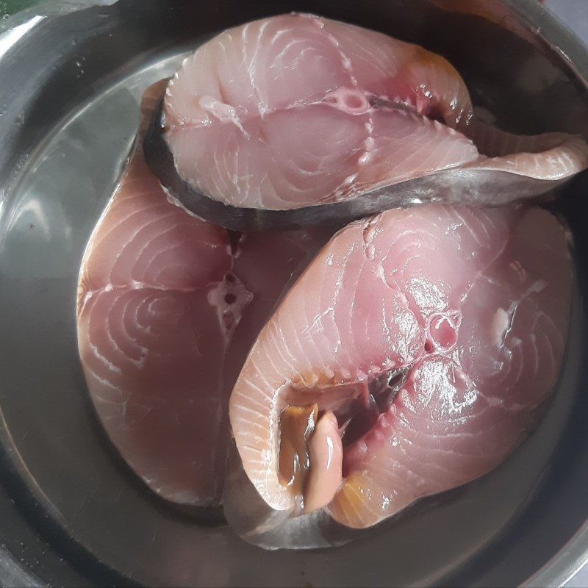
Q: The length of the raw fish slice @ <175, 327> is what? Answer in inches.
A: Roughly 5.7 in.
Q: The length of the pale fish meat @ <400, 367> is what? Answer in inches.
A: Roughly 5.6 in.
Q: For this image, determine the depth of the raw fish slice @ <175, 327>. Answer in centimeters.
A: Roughly 28.2 cm.
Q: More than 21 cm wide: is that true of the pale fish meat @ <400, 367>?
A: No.
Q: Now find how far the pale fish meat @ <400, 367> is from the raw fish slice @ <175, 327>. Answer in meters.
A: Roughly 0.080 m.
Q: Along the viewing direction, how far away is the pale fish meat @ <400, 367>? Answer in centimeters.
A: Roughly 25.9 cm.
